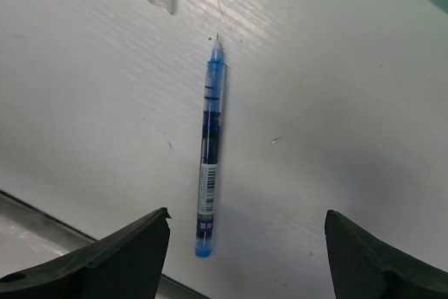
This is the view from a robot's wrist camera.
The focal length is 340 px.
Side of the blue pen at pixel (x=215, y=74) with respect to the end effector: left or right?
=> left
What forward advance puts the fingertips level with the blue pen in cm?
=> 6.8
